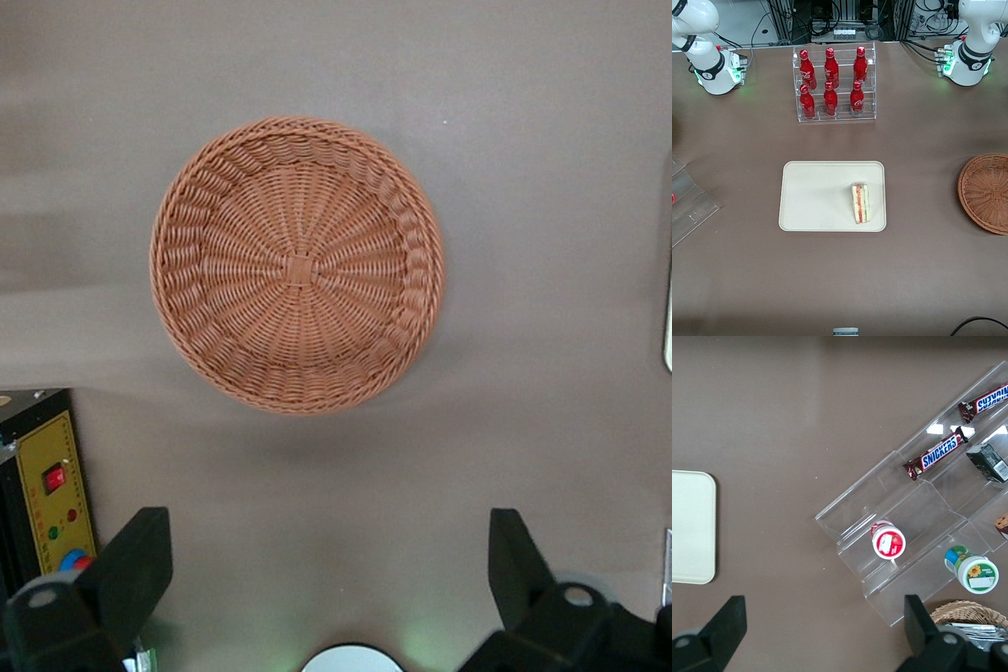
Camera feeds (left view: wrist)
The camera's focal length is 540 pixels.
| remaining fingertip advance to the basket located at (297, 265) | 43.0 cm |
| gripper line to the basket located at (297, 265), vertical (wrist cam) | Up: 6.5 cm |
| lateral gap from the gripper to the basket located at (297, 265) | Left: 6.7 cm |
